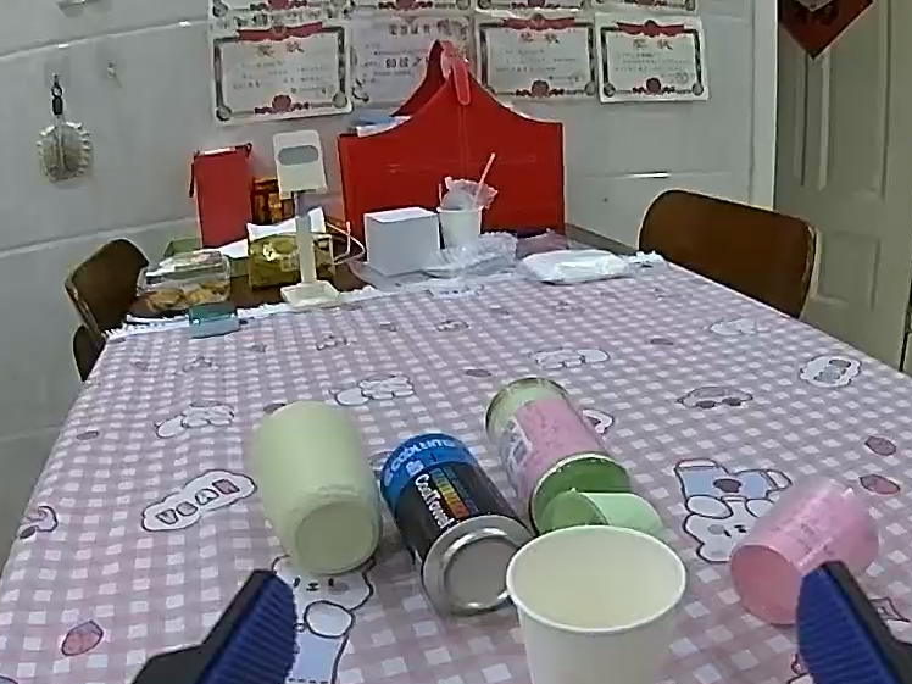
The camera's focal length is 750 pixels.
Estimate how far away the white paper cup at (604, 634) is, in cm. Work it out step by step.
Actual size ~ 6.1 cm
Endpoints: (526, 653), (674, 619)
Size in pixels = sqrt((674 - 526)**2 + (653 - 619)**2) = 152 px
Depth = focal length * actual size / size in pixels = 750 * 6.1 / 152 = 30.1 cm
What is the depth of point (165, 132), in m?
1.271
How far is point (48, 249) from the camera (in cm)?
124.6
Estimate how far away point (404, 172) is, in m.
1.288
